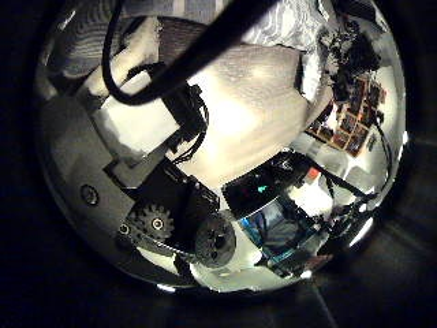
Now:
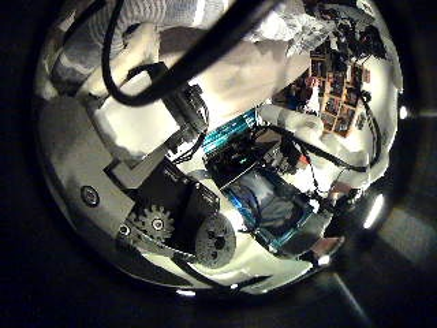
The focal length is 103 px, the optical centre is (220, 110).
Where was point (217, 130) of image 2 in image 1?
hidden
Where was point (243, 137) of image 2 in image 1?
[267, 165]
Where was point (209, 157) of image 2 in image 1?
[228, 187]
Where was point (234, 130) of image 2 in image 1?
hidden
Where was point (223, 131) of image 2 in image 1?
hidden
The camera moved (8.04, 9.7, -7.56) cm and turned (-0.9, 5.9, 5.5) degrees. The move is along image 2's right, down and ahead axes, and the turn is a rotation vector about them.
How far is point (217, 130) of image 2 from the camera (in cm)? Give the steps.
Same point in image 1: hidden, so can't triangulate
Depth by eye ~ 45.5 cm
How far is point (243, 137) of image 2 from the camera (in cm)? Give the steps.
Same point in image 1: (267, 165)
Lens distortion: too large to triangulate
Depth by eye ~ 54.4 cm
